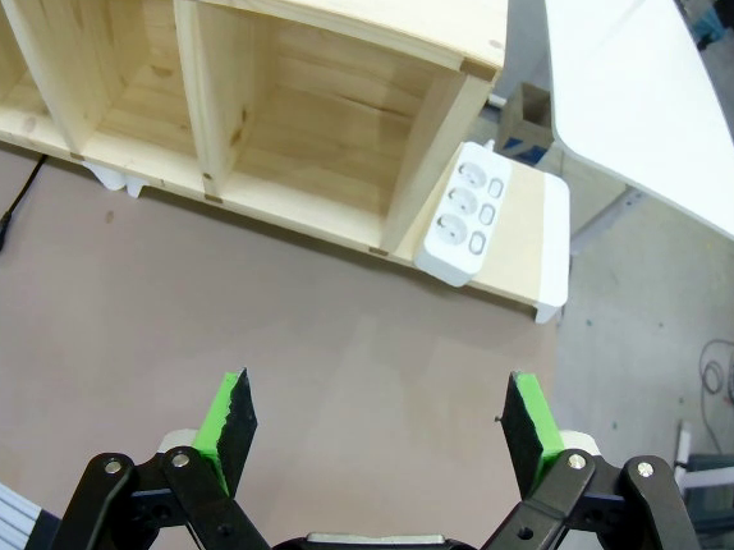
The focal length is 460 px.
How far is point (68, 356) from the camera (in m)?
0.446
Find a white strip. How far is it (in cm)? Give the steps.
Position in the image: (464, 218)
Edge pixels: (438, 203), (493, 226)
Size in the image = √((493 − 438)² + (226 − 203)²) = 60 px
Physical size ≈ 6.8 cm
Depth = focal length × physical size ÷ size in the image = 460 × 6.8 ÷ 60 = 52.1 cm
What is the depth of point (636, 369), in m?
1.609
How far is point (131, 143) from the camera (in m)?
0.490
